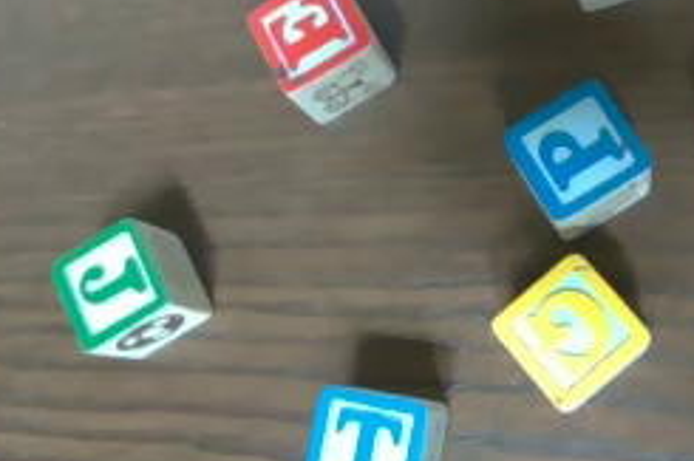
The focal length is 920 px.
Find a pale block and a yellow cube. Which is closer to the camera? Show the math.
Pale block: at (126, 281), depth ≈ 26.3 cm
Yellow cube: at (573, 332), depth ≈ 23.3 cm
Comparison: 23.3 < 26.3
Closer: yellow cube
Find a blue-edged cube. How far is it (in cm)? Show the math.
Position in the image: (579, 156)
Endpoints: (531, 192), (631, 127)
Size in the image = √((631 - 531)² + (192 - 127)²) = 119 px
Physical size ≈ 3.1 cm
Distance from the camera = focal length × physical size / size in the image = 920 × 3.1 / 119 = 24.0 cm
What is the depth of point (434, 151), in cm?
28.2
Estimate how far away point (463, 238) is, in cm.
27.5
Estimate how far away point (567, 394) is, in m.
0.23
